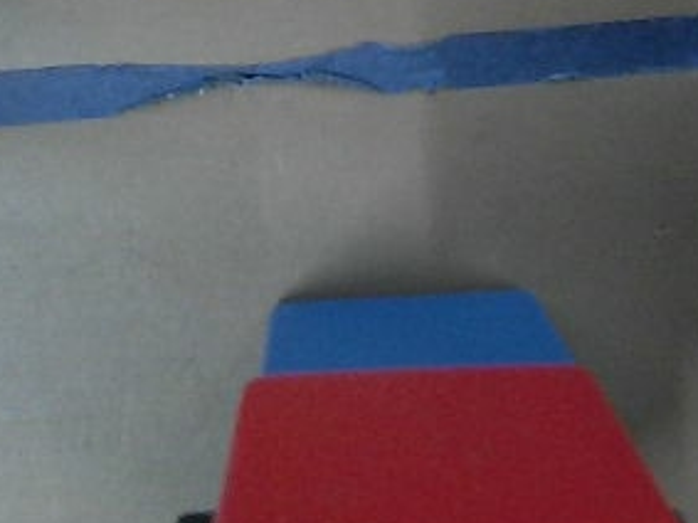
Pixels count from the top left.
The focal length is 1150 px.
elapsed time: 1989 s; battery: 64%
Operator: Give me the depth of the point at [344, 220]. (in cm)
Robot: 21.4 cm
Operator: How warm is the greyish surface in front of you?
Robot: I can't tell its temperature from the photo.
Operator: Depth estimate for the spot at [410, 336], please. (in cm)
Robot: 19.7 cm
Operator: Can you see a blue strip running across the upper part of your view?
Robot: Yes, a blue strip runs across the upper part of the view.
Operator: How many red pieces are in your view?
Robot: There is one red piece in view.
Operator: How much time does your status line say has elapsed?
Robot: 1989 s
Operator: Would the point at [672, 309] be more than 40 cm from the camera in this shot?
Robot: No
